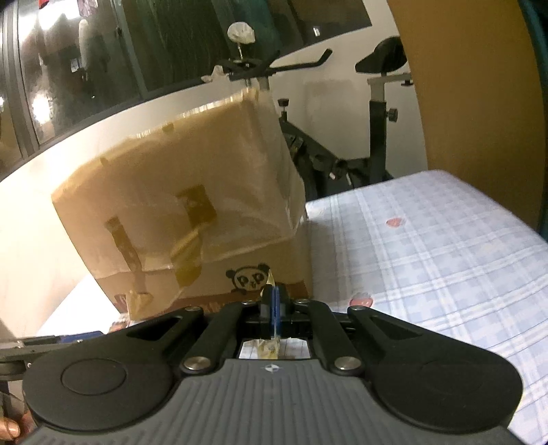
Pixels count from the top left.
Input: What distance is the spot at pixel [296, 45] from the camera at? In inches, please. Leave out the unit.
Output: 56.7
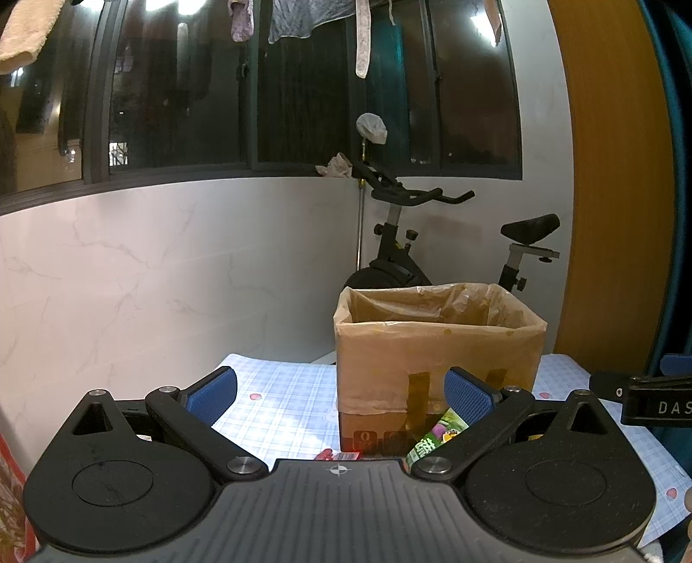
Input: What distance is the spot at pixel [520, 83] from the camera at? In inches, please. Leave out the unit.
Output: 47.2
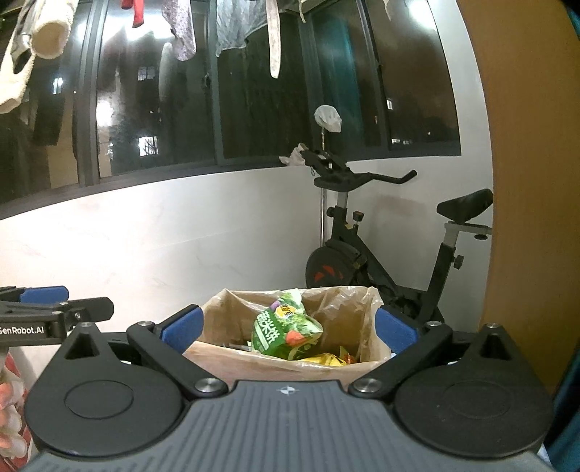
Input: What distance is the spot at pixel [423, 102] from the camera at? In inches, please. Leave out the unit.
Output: 51.2
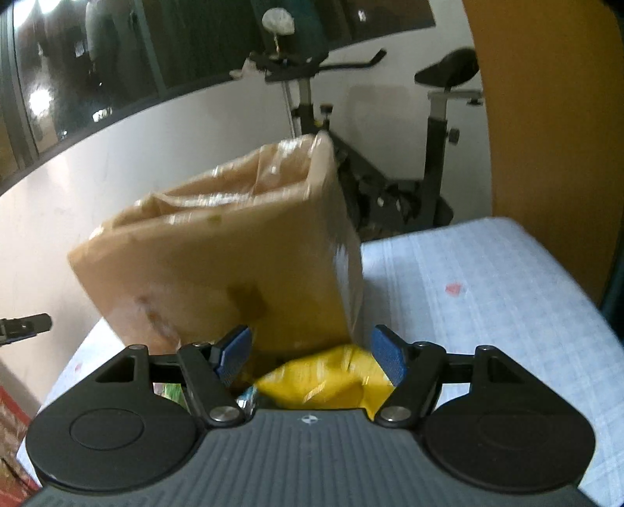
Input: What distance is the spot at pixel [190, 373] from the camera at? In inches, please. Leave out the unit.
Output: 2.9
